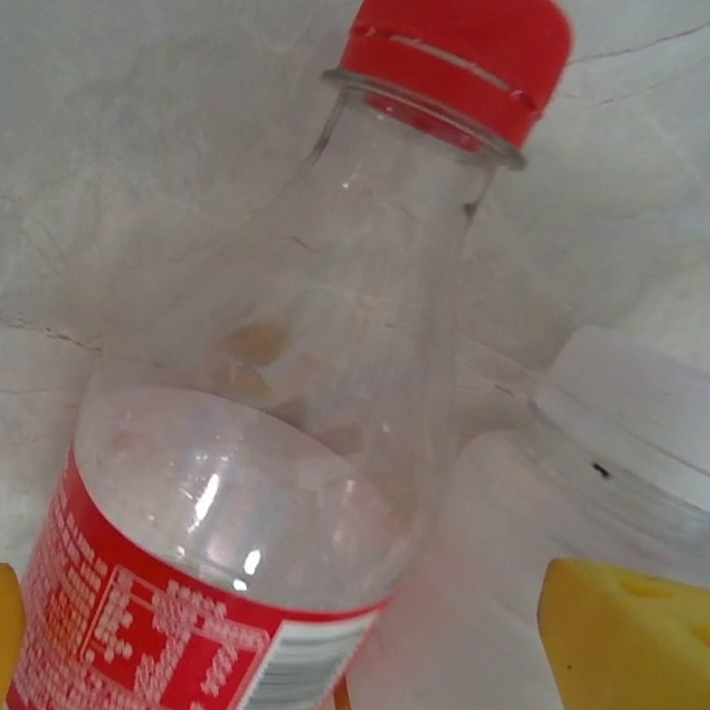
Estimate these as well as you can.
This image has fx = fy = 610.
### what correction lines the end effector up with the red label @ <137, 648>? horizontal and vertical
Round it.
Left by 0.02 m, down by 0.00 m.

